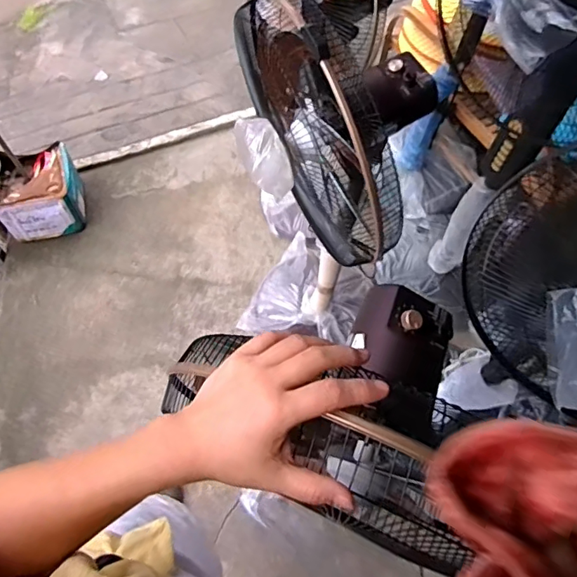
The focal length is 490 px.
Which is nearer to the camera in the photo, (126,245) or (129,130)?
(126,245)

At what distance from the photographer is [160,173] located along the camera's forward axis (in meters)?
1.709

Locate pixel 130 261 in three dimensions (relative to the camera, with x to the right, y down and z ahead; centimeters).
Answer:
(-52.3, -9.0, 157.0)

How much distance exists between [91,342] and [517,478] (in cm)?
134.9

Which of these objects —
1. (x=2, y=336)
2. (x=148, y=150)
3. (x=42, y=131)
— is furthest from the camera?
(x=42, y=131)

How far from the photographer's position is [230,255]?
63.87 inches

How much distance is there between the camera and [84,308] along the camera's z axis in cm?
149.2

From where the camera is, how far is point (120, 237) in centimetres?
159.9

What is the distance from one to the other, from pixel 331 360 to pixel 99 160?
1.579 meters

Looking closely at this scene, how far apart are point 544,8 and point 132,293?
1262mm

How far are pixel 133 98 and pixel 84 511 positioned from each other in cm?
260.2

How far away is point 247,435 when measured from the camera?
1.110 feet

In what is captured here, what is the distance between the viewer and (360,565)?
1.647ft

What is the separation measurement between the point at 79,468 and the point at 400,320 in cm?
35.5

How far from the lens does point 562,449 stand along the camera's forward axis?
256 millimetres

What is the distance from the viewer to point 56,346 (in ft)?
4.691

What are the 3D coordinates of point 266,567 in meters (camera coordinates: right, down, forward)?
(-0.058, 0.657, 1.236)

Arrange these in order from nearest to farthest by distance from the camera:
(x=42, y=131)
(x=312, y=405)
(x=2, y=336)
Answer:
1. (x=312, y=405)
2. (x=2, y=336)
3. (x=42, y=131)

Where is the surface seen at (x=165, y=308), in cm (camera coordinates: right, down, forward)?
(-39.2, 6.1, 152.8)

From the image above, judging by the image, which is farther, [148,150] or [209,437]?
[148,150]

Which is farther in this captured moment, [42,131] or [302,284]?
[42,131]

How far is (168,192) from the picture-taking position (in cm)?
169.1

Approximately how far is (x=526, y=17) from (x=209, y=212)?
1152 mm
